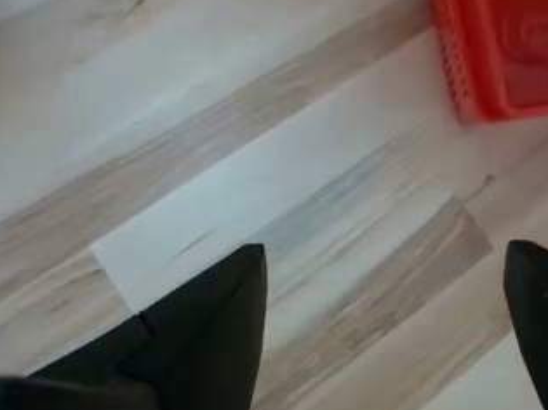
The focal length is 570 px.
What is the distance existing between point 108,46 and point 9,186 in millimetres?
91

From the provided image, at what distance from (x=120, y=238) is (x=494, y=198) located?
0.213 metres

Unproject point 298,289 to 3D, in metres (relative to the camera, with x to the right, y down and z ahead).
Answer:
(0.014, 0.045, 0.310)

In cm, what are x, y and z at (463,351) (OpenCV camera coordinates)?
(10.7, 8.3, 31.2)

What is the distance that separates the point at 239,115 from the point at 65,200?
10.2cm

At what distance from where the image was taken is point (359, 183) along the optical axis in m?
0.319

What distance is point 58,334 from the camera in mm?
299

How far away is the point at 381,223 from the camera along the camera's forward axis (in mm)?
317

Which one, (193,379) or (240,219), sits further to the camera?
(240,219)

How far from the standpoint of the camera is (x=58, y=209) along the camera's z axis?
0.306 m

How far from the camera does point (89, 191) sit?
1.012ft

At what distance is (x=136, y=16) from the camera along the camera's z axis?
1.056ft

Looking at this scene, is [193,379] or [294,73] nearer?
[193,379]

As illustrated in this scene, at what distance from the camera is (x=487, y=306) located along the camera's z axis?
31.6 centimetres

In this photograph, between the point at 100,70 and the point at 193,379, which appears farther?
the point at 100,70

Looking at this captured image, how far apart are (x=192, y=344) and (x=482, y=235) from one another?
28.4 centimetres

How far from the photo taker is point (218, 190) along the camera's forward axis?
0.313 m

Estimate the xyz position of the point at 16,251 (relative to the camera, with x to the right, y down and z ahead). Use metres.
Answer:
(-0.130, 0.023, 0.302)

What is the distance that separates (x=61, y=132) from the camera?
311 millimetres

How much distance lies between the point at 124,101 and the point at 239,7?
0.085 m
